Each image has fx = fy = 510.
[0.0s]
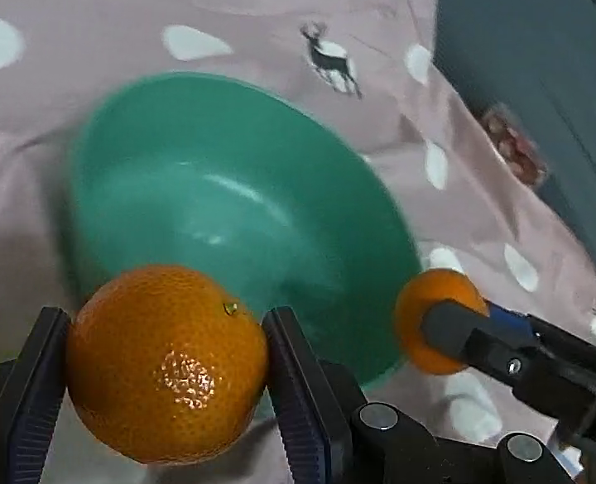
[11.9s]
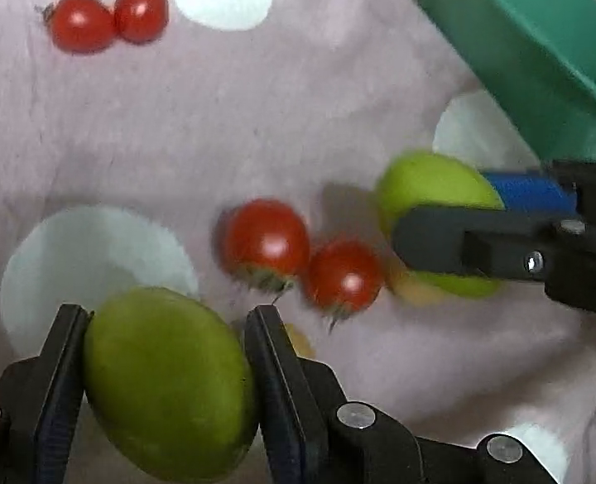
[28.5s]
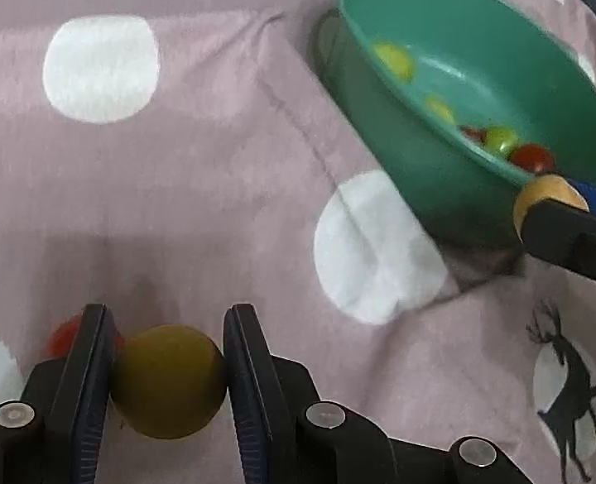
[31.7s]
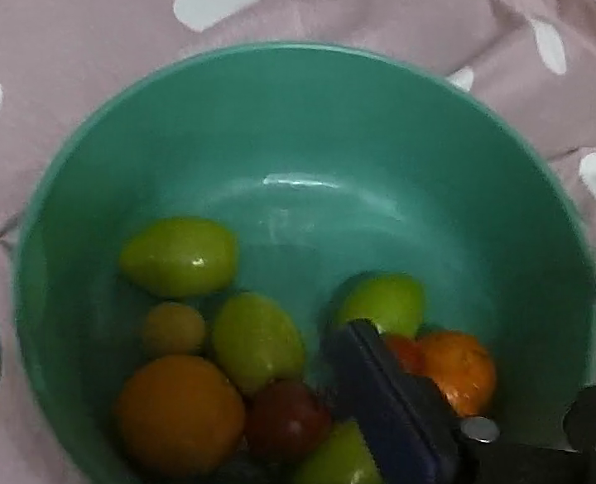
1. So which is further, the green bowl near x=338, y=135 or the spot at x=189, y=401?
the green bowl near x=338, y=135
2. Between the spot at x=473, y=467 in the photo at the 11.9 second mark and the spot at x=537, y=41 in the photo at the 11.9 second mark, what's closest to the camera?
the spot at x=473, y=467 in the photo at the 11.9 second mark
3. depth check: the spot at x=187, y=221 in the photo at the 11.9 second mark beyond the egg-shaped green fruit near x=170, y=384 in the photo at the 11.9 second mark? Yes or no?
yes
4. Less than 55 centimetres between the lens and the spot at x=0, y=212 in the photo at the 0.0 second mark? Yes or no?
yes
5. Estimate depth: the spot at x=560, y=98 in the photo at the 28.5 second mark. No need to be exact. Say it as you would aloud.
thirty-three centimetres
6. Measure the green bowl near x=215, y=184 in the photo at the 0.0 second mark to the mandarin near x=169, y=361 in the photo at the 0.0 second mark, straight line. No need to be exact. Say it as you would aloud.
twenty-six centimetres
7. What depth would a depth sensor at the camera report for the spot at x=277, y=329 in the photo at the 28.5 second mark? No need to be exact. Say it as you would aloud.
twenty-two centimetres
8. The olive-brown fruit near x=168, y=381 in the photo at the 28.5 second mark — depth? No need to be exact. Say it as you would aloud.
ten centimetres
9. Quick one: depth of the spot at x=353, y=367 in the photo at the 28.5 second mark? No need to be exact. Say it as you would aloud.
twenty-one centimetres
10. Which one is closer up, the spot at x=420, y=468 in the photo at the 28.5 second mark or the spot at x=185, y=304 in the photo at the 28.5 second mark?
the spot at x=420, y=468 in the photo at the 28.5 second mark
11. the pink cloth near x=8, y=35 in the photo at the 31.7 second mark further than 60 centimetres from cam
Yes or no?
no
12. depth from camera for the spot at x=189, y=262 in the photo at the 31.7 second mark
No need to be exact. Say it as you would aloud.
twenty centimetres
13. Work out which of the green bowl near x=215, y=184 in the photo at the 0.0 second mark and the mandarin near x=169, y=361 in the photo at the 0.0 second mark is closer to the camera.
the mandarin
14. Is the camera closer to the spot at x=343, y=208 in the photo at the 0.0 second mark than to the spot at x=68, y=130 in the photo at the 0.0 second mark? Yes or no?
no
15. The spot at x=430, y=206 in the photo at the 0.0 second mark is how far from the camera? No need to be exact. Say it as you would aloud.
fifty-five centimetres
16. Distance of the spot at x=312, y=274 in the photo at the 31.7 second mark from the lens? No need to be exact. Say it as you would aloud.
twenty-four centimetres
